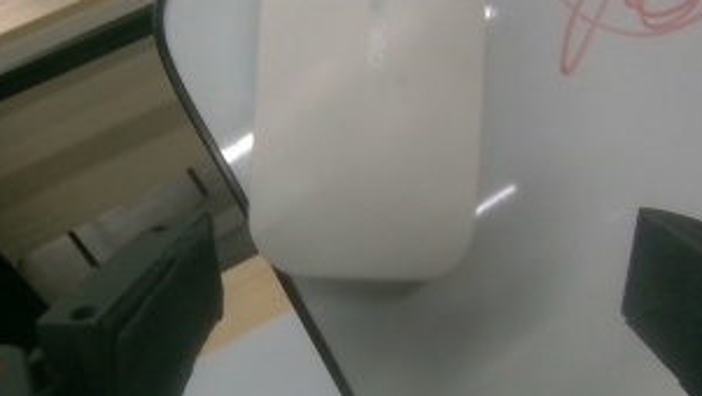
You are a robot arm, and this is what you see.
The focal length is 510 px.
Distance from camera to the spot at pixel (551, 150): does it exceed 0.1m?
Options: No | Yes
Yes
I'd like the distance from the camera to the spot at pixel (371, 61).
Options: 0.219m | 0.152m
0.152m
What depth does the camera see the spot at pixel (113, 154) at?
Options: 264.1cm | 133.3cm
133.3cm
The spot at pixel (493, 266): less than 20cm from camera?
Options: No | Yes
Yes
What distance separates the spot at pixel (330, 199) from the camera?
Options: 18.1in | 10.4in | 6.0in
6.0in
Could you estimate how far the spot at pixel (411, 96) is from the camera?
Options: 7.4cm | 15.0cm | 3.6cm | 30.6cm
15.0cm
